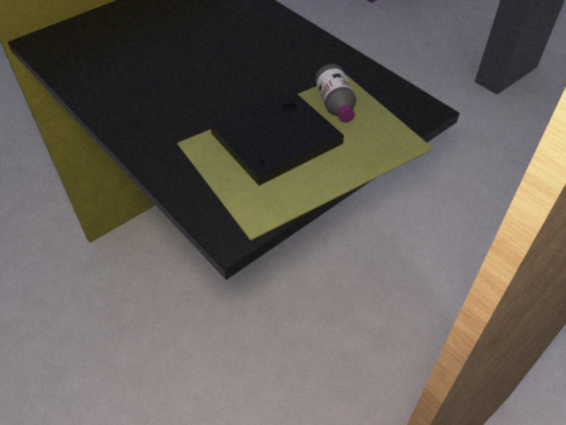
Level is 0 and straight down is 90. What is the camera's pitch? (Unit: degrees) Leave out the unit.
50
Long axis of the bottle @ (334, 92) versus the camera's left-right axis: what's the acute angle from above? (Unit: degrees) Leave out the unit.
77
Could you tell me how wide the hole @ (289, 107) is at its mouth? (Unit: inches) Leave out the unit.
1
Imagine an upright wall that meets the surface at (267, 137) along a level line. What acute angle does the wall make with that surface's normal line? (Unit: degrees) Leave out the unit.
0
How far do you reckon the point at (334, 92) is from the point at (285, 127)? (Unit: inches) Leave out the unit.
4
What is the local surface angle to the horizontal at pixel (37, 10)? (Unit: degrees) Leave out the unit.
90
